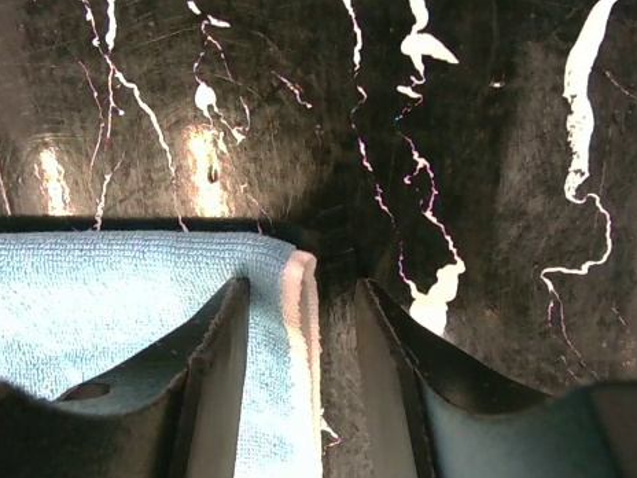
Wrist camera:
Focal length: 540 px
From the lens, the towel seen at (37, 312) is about 0.161 metres away.
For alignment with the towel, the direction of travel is left.
